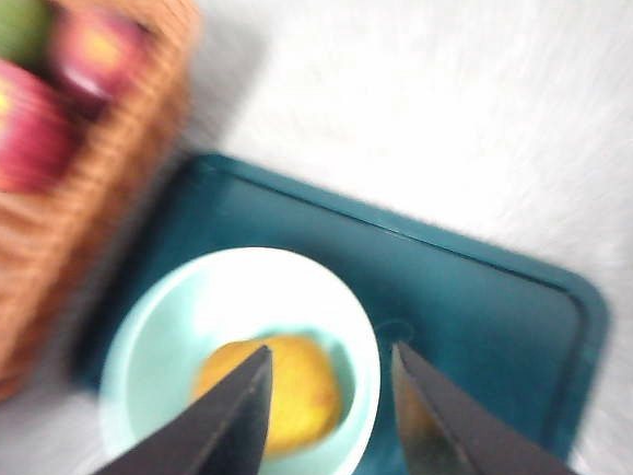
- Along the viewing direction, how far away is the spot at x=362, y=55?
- It's roughly 335 mm from the lens.
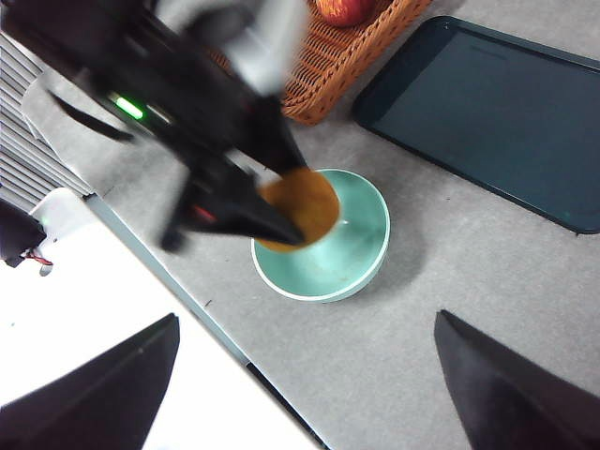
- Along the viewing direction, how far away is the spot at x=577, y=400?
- It's roughly 75 mm from the lens.
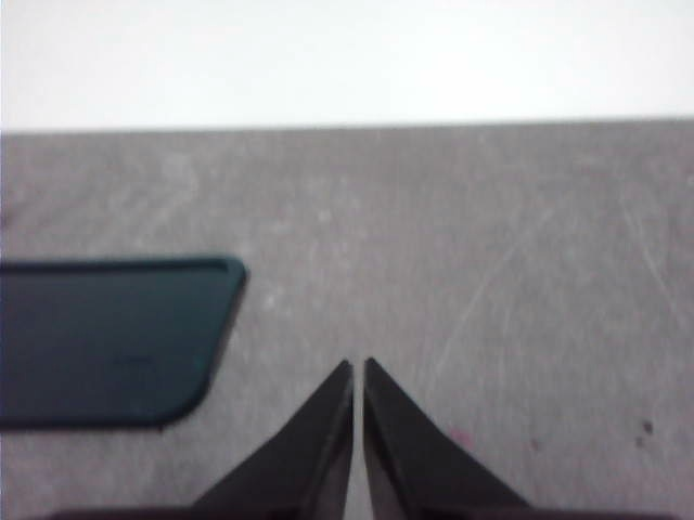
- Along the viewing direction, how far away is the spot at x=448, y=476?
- It's roughly 73 mm from the lens.
